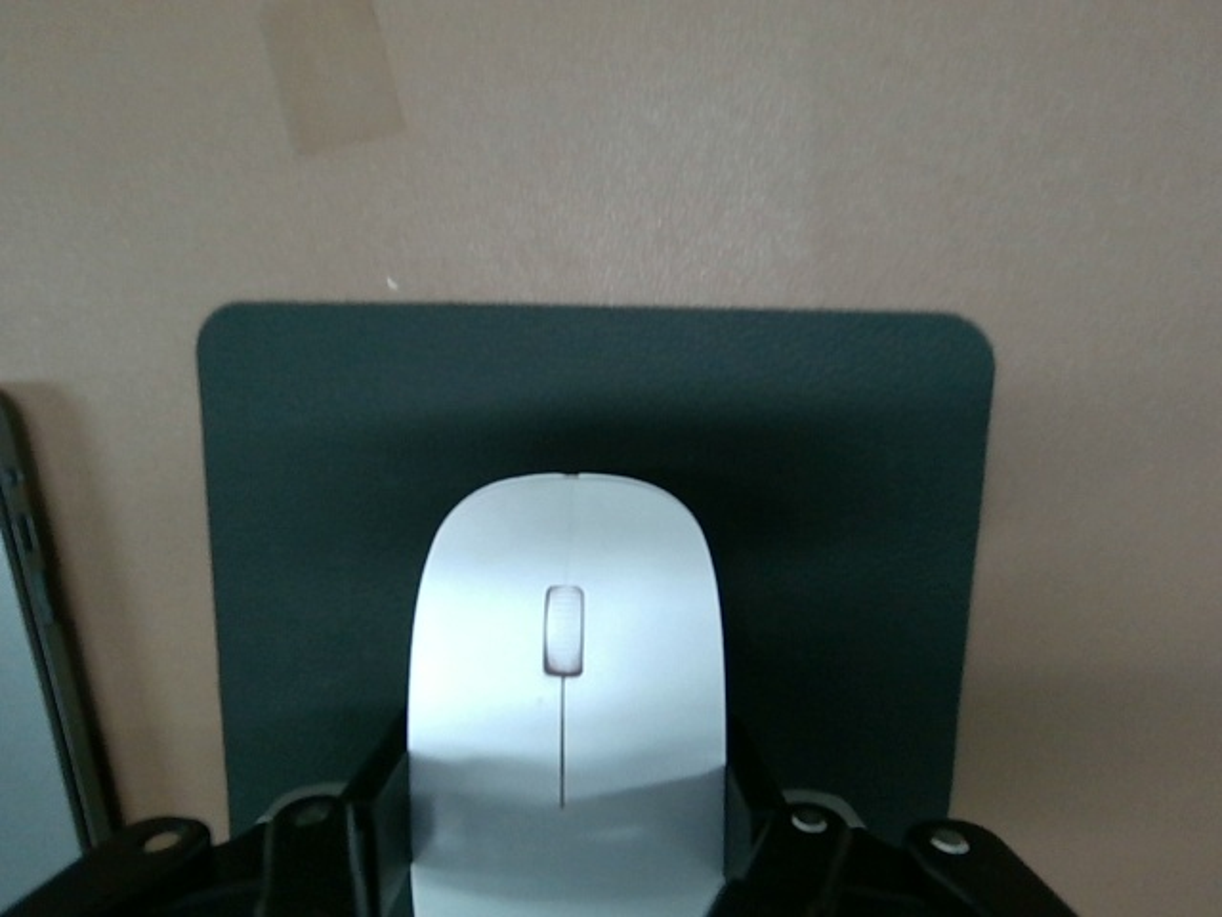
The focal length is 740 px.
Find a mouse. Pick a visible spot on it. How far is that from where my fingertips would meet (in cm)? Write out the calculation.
Where the fingertips would meet: pixel (570, 746), depth ~ 16.4 cm
Mouse: pixel (566, 667), depth ~ 13.7 cm
Ahead = object depth - fingertip depth = 13.7 - 16.4 = -2.7 cm
Right of the fingertips ~ 0.1 cm
Down from the fingertips ~ -2.5 cm
Total distance = sqrt(ahead**2 + right**2 + down**2) = sqrt((-2.7)**2 + 0.1**2 + (-2.5)**2) = 3.7 cm
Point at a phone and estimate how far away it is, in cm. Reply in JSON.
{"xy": [58, 793], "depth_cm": 16.3}
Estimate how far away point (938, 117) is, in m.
0.142
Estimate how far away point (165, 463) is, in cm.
16.2
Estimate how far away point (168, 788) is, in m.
0.174
